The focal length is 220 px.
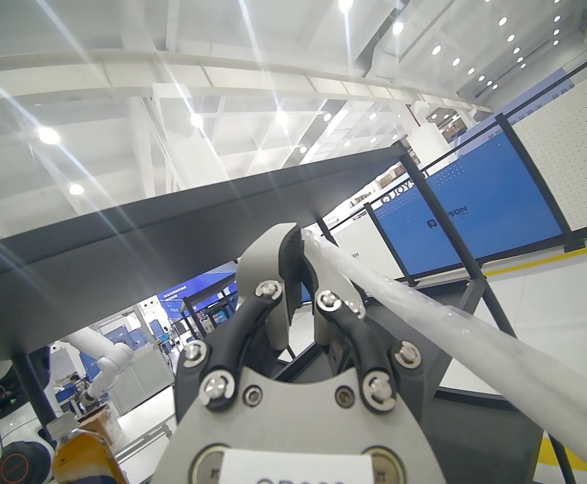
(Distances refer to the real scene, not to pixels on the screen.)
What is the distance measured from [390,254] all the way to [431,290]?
2313mm

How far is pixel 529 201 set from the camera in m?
1.614

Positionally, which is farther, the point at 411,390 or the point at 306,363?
the point at 306,363

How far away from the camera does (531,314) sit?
118.5 centimetres

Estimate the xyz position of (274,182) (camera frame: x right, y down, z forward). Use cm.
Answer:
(-3.0, -7.4, 27.1)

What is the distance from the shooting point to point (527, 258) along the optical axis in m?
1.788

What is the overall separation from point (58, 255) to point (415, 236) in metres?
2.687

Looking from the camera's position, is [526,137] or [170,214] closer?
[170,214]

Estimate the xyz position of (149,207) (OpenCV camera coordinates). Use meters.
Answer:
(-0.133, -0.031, 0.190)

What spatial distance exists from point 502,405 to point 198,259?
2.536 feet

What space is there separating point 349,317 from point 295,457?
1.69 inches

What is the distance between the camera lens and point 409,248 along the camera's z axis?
251.5cm

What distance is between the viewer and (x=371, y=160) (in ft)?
1.331

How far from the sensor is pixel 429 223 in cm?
226.3

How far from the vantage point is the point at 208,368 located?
2.63 inches

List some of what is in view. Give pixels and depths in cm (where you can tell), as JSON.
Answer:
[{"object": "long clear tape strip", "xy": [440, 320]}, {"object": "amber label", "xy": [78, 453], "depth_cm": 22.4}]

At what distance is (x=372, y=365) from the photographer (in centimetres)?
6.4

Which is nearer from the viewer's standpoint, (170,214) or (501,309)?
(170,214)
